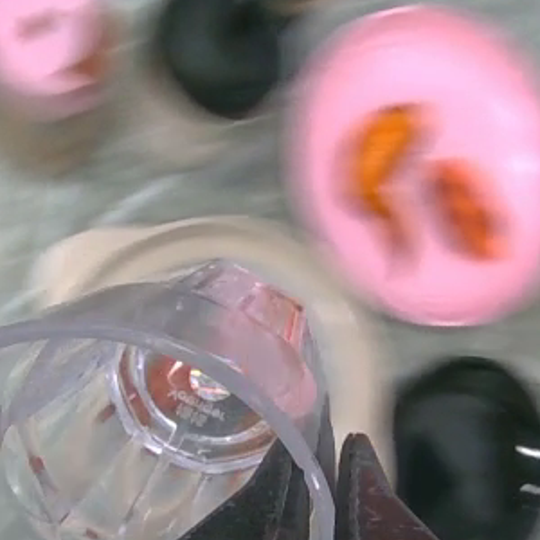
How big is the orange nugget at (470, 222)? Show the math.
True span ≈ 6.7 cm
Opposite edges: (449, 159), (482, 258)
Span in the image = √((482 - 449)² + (258 - 159)²) = 104 px
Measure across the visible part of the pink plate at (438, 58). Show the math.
True span ≈ 19.8 cm
Opposite edges: (417, 8), (438, 324)
Span in the image = √((438 - 417)² + (324 - 8)²) = 317 px
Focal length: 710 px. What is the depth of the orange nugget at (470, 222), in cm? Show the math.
Distance from the camera = focal length · true span / span in the image = 710 · 6.7 / 104 = 45.7 cm
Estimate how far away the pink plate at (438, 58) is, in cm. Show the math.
Distance from the camera = focal length · true span / span in the image = 710 · 19.8 / 317 = 44.3 cm
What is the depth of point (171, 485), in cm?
17.3
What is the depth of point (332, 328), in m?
0.422
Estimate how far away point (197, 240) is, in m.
0.384
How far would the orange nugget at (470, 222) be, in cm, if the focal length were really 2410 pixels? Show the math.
Distance from the camera = focal length · true span / span in the image = 2410 · 6.7 / 104 = 155.3 cm
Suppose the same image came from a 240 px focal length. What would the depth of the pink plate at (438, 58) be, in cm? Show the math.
Distance from the camera = focal length · true span / span in the image = 240 · 19.8 / 317 = 15.0 cm
